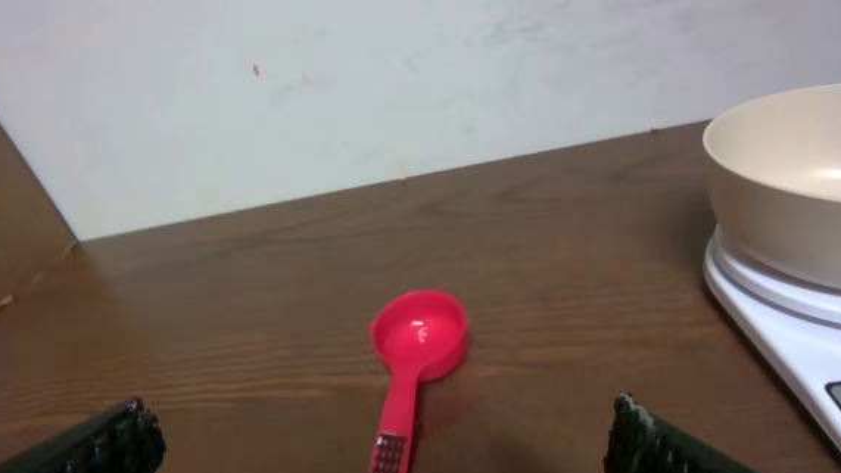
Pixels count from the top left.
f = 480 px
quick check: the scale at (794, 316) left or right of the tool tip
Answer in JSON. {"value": "right"}
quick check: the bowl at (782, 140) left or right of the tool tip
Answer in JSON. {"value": "right"}
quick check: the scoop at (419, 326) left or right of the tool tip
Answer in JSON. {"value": "right"}
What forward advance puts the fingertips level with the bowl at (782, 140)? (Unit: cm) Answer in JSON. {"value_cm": 25.5}
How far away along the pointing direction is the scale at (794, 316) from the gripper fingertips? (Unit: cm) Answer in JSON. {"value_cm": 14.9}
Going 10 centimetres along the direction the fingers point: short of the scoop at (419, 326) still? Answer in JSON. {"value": true}
